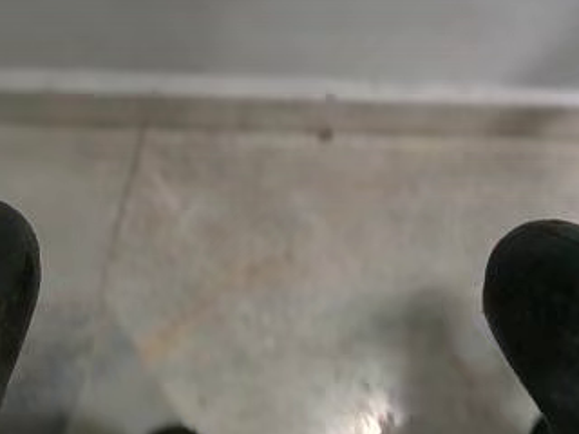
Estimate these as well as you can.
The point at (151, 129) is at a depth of 70.8 cm.
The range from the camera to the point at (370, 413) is 68.2 cm.
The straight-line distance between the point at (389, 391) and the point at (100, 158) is 34.9 cm.
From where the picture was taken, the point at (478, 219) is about 73.5 cm away.
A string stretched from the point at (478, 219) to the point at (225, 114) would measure 26.7 cm.
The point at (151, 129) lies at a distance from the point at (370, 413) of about 33.6 cm.
